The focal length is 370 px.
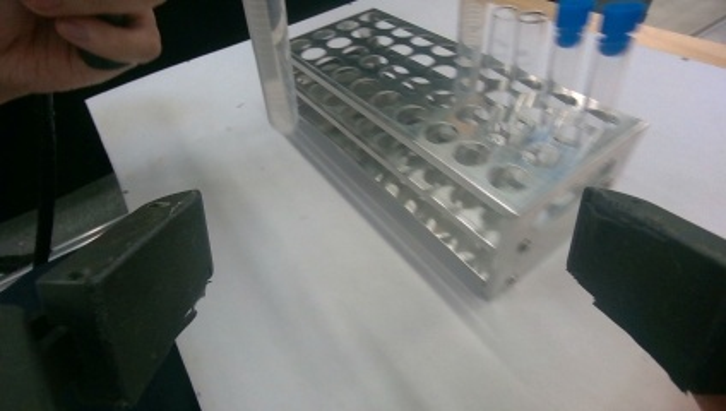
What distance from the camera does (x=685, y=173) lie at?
0.259m

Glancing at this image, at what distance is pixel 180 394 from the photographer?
0.193m

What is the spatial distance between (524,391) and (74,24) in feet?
0.916

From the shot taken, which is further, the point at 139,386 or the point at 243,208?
the point at 243,208

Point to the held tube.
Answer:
(269, 69)

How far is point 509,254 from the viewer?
0.601ft

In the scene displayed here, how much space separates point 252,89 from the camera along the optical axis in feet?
1.312

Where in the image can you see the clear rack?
[446,161]

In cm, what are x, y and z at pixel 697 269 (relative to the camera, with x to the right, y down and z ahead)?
(5.5, 1.1, 6.1)

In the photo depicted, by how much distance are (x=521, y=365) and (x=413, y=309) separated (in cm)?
6.1

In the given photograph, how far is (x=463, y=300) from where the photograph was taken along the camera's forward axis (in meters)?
0.212

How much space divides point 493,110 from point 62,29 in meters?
0.222

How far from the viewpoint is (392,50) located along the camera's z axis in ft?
0.887

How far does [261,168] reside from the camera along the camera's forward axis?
0.311 m

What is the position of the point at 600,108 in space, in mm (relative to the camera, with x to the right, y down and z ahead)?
(125, -51, 195)

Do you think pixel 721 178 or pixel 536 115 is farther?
pixel 721 178

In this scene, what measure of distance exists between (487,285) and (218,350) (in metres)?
0.154

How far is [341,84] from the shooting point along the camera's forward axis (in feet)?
0.817

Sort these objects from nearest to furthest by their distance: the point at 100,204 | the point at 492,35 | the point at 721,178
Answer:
the point at 492,35 < the point at 721,178 < the point at 100,204
